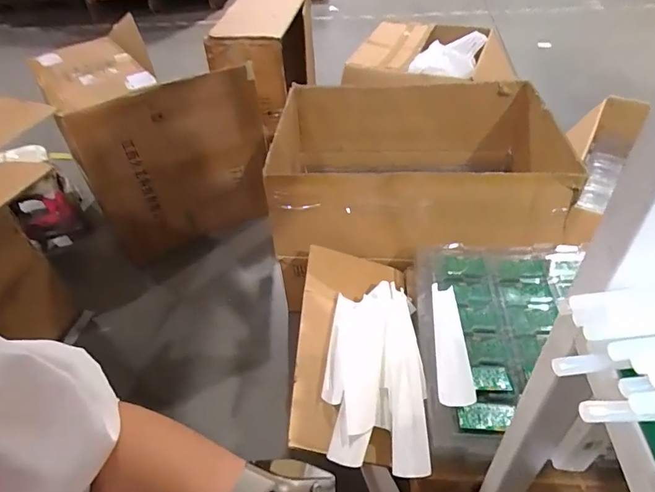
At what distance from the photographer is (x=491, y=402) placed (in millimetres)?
756

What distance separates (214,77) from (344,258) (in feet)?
2.06

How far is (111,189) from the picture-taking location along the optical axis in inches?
53.03

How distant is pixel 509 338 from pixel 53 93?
1.27 m

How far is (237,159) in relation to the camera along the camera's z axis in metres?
1.48

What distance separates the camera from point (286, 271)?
117.5 cm

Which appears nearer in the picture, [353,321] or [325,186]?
[353,321]

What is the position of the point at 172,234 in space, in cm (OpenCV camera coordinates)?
(-50.2, -3.7, 144.4)

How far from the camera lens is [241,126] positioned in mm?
1423

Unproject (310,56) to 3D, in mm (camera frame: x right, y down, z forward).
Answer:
(-79, -872, 2058)

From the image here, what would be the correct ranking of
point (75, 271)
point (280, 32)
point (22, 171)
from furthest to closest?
1. point (280, 32)
2. point (75, 271)
3. point (22, 171)

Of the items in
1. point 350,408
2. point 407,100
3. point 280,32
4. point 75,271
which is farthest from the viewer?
point 280,32

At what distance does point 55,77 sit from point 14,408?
1287 mm

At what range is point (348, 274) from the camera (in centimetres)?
107.1

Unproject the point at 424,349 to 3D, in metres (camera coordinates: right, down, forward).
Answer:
(0.188, 0.201, 0.865)

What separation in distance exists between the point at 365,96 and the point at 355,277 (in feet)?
1.89

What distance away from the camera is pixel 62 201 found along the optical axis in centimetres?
154.0

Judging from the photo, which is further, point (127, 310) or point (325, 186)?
point (127, 310)

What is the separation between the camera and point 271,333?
155.0cm

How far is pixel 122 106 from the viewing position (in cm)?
115.8

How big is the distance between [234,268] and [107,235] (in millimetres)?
412

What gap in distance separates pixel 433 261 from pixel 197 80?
0.77 meters
